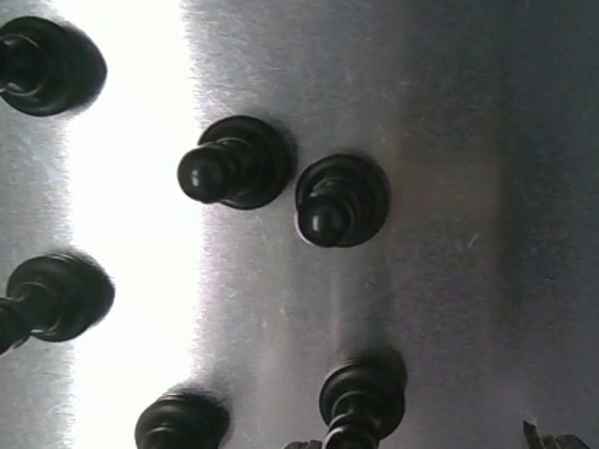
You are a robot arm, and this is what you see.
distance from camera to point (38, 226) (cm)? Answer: 12.3
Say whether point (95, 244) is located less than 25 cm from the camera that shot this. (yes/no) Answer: yes
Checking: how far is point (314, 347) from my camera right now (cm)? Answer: 11.7
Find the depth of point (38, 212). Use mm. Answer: 122
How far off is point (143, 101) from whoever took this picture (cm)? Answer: 11.4
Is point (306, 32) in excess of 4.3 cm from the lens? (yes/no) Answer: yes
